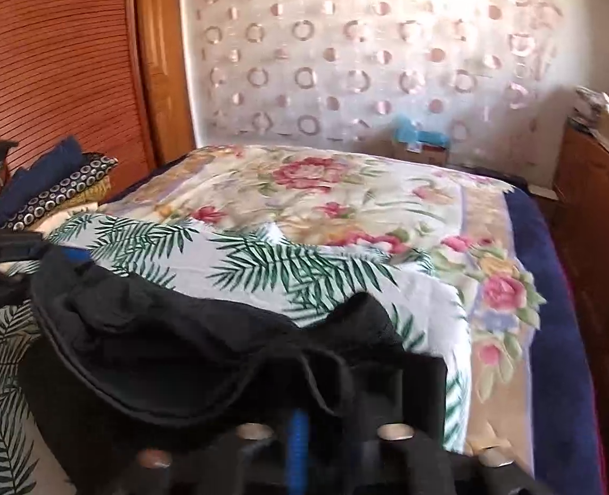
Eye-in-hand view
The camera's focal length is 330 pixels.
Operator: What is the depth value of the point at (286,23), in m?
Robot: 1.627
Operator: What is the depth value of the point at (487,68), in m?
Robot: 1.385
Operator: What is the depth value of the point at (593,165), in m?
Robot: 1.051
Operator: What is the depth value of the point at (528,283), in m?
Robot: 0.646
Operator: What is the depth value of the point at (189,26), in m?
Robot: 1.770
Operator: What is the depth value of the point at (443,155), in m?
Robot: 1.558
